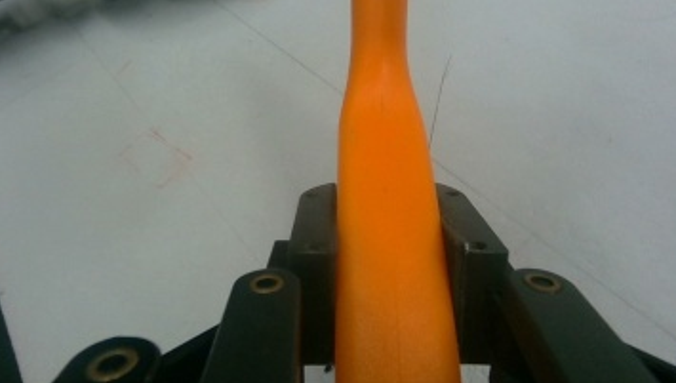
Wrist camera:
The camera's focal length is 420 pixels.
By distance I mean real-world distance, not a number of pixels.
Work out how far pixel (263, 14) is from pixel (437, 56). Around 12.8 centimetres.
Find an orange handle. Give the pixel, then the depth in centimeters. (387, 157), 9.7 centimetres
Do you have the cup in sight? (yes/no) No.
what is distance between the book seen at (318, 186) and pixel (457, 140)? I don't see a book.
